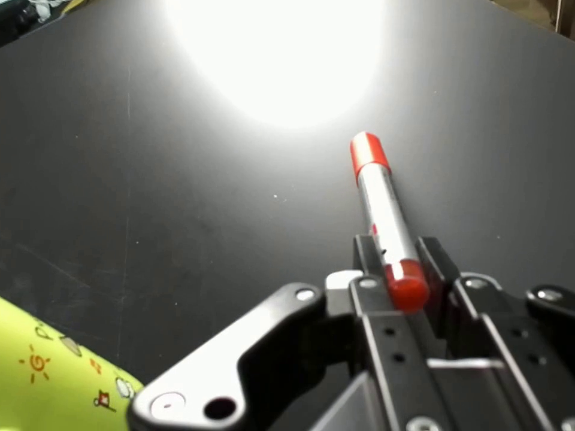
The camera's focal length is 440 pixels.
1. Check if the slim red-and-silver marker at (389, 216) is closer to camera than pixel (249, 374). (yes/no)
no
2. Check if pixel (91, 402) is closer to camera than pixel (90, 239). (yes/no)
yes
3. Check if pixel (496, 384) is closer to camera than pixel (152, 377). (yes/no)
yes
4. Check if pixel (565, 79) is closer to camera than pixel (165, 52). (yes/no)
yes
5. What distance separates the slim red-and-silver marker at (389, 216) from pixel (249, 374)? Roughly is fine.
~10 centimeters
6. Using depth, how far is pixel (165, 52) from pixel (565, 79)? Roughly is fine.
~38 centimeters
